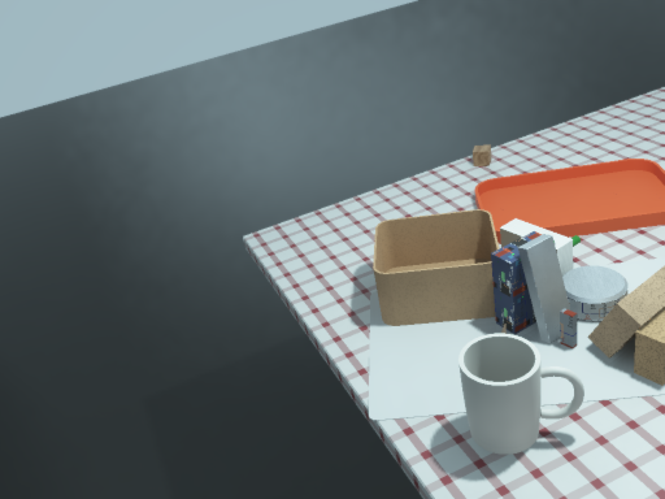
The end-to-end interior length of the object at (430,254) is 162 mm.
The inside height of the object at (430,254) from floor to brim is 83 mm.
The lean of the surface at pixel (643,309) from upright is 60 degrees.
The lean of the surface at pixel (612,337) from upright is 0 degrees.
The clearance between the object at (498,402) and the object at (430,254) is 162 mm.
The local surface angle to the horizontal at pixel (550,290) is 74 degrees.
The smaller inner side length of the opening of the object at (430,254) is 143 mm.
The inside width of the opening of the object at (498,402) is 72 mm.
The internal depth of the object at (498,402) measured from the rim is 98 mm.
